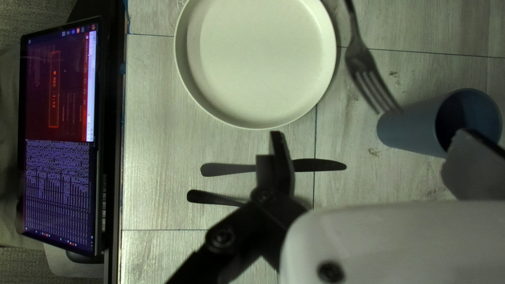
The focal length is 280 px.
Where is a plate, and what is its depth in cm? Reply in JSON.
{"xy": [257, 57], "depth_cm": 45.8}
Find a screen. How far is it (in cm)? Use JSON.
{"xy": [58, 79], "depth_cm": 46.1}
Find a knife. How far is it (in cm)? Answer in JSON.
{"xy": [321, 166], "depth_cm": 47.2}
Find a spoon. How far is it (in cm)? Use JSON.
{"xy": [210, 197], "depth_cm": 45.4}
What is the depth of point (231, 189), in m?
0.459
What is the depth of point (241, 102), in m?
0.456
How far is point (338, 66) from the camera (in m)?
0.474
